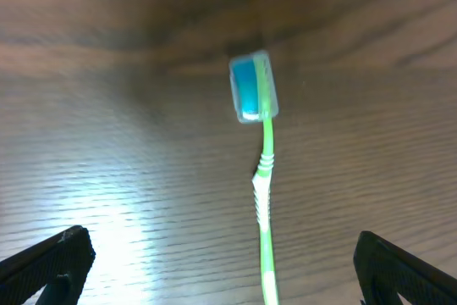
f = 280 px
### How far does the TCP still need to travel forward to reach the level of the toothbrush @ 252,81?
Around 2.9in

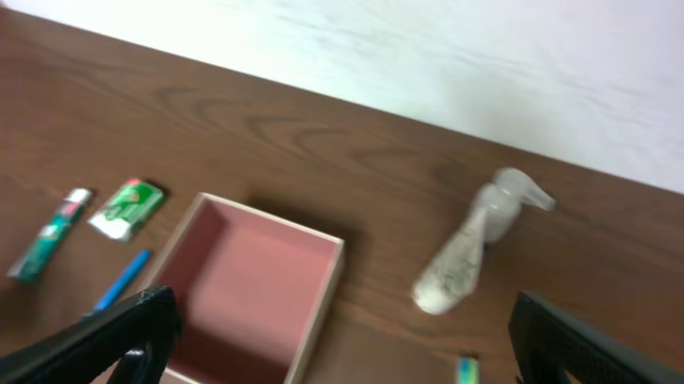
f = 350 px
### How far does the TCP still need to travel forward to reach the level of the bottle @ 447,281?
Around 7.0in

